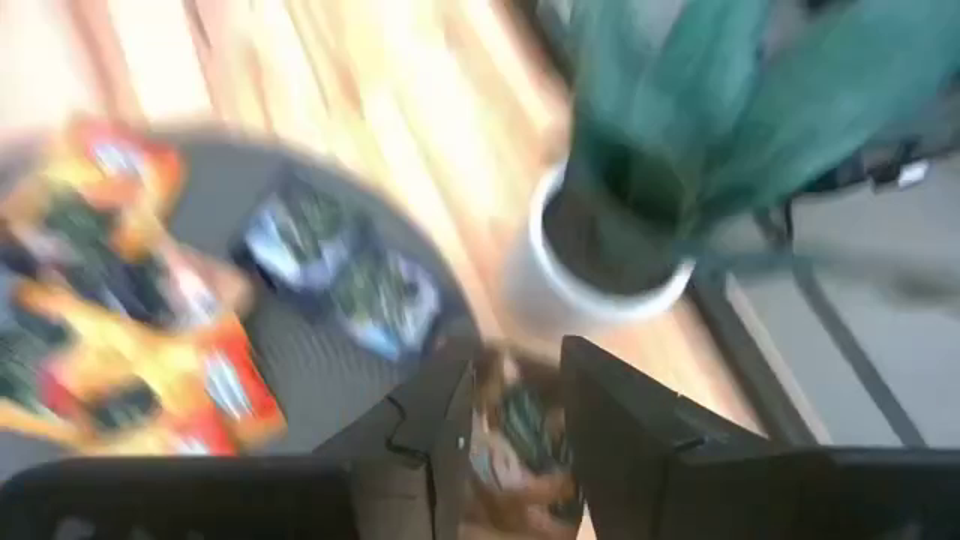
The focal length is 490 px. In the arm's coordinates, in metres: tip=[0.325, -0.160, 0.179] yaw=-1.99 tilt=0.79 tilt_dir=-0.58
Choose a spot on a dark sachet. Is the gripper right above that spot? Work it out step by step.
Dark sachet: at (524, 425)
Where the gripper would land: (442, 436)
Offset right in the picture ~ 0.031 m
Offset up in the picture ~ 0.000 m
Picture right, in the arm's axes = (cos(yaw), sin(yaw)) = (cos(-1.99), sin(-1.99)) = (-0.407, -0.913)
Picture up, in the arm's axes = (-sin(yaw), cos(yaw)) = (0.913, -0.407)
Move = offset right * picture right + offset up * picture up = 0.031 * (-0.407, -0.913) + 0.000 * (0.913, -0.407) = (-0.013, -0.028) m
Goal = tip + move = (0.325, -0.160) + (-0.013, -0.028) = (0.312, -0.188) m
Length of the move = sqrt((-0.013)**2 + (-0.028)**2) = 0.031 m
Lined up (within 0.02 m)? 0.031 >= 0.02, so no
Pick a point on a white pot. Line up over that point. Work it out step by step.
White pot: at (591, 263)
Where the gripper would land: (442, 436)
Offset right in the picture ~ 0.069 m
Offset up in the picture ~ 0.081 m
Picture right, in the arm's axes = (cos(yaw), sin(yaw)) = (cos(-1.99), sin(-1.99)) = (-0.407, -0.913)
Picture up, in the arm's axes = (-sin(yaw), cos(yaw)) = (0.913, -0.407)
Move = offset right * picture right + offset up * picture up = 0.069 * (-0.407, -0.913) + 0.081 * (0.913, -0.407) = (0.046, -0.096) m
Goal = tip + move = (0.325, -0.160) + (0.046, -0.096) = (0.371, -0.256) m
Length of the move = sqrt(0.046**2 + (-0.096)**2) = 0.106 m
Lined up already (within 0.02 m)? 0.106 >= 0.02, so no
